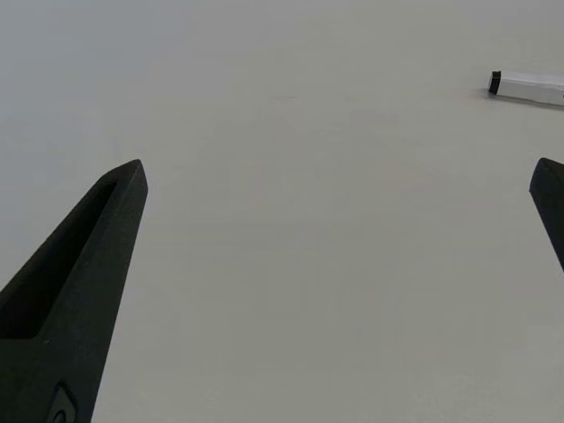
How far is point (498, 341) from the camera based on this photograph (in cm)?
19.4

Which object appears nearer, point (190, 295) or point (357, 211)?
point (190, 295)

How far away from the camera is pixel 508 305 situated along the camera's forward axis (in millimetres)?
206

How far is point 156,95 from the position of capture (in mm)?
332

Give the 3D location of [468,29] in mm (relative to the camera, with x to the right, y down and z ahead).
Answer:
(145, -141, 384)

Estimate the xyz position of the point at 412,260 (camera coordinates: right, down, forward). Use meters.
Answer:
(0.058, 0.022, 0.225)

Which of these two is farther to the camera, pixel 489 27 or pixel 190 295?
pixel 489 27

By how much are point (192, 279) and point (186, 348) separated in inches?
1.32

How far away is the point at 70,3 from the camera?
44.4cm

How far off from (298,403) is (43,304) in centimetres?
11.8

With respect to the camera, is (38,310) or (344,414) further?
(344,414)

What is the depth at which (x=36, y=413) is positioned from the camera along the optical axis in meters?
0.07

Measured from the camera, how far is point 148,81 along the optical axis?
0.34 m

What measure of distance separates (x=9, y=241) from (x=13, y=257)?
0.01 metres

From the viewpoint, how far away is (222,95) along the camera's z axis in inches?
12.96

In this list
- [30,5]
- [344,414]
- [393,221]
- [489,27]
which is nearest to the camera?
[344,414]

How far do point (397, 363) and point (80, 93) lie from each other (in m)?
0.27

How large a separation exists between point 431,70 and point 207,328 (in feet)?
0.78

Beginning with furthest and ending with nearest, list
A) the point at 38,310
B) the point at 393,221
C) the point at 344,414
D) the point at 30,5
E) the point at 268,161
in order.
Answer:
the point at 30,5, the point at 268,161, the point at 393,221, the point at 344,414, the point at 38,310

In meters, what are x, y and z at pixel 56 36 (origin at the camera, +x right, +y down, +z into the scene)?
(-0.174, -0.135, 0.399)

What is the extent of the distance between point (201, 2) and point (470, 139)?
0.27 metres

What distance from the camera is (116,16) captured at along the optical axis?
0.42 m

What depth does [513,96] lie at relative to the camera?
308 mm
